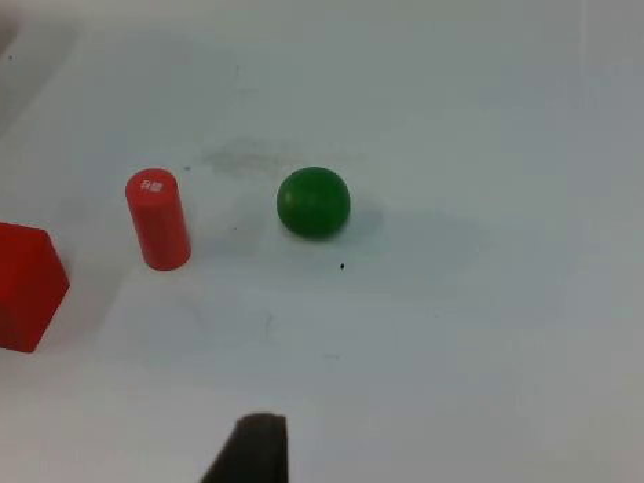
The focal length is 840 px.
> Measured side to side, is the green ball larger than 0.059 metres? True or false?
False
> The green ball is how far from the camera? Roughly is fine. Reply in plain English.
The green ball lies at roughly 0.48 metres from the camera.
